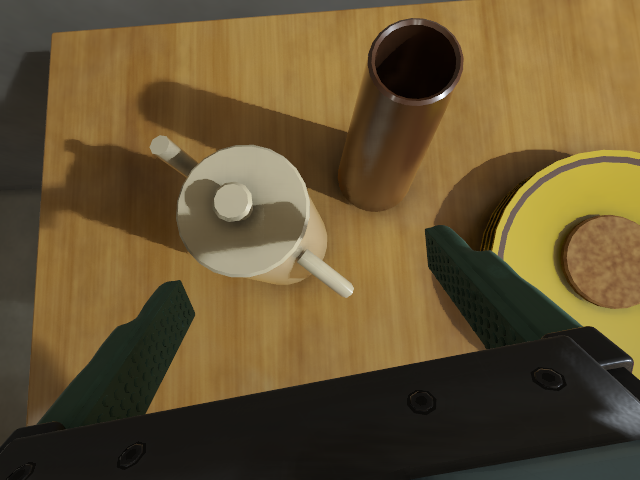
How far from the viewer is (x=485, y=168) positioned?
14.73 inches

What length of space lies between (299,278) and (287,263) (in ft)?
0.38

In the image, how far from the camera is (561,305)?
31.9cm

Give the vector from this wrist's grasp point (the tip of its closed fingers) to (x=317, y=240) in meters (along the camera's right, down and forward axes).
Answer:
(0.005, -0.015, 0.131)

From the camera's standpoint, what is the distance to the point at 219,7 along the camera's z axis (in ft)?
1.57

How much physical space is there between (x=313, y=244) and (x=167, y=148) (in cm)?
12.8

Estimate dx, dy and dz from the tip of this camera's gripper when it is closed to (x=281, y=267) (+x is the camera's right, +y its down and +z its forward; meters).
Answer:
(-0.020, 0.004, 0.074)

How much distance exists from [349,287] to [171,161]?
16.2 centimetres

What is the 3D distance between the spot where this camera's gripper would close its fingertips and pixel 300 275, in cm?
17.2

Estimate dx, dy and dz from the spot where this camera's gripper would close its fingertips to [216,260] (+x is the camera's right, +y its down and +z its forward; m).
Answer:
(-0.058, -0.002, 0.055)

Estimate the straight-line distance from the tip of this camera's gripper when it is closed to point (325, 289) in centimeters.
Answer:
21.9

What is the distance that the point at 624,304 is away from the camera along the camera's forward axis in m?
0.31

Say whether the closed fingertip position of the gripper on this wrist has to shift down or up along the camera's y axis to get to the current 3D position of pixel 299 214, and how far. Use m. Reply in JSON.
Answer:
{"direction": "up", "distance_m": 0.031}

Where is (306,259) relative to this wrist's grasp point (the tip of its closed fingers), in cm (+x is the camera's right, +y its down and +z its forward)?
(-0.3, -0.2, 7.8)

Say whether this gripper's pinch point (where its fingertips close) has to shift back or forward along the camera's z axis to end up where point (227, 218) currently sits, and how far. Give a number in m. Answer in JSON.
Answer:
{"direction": "forward", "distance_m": 0.037}

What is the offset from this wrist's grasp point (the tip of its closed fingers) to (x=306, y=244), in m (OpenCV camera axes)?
(-0.003, -0.012, 0.086)

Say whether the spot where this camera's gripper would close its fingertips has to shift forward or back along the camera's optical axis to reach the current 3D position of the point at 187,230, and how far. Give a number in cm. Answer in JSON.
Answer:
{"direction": "forward", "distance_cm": 5.8}

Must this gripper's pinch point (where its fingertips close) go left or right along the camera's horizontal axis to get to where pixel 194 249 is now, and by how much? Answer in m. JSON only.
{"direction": "left", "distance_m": 0.072}

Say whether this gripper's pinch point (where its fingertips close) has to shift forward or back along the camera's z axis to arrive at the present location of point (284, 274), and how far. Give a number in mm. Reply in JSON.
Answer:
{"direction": "forward", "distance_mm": 110}

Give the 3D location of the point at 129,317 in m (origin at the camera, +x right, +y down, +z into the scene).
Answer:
(-0.215, 0.087, 0.374)
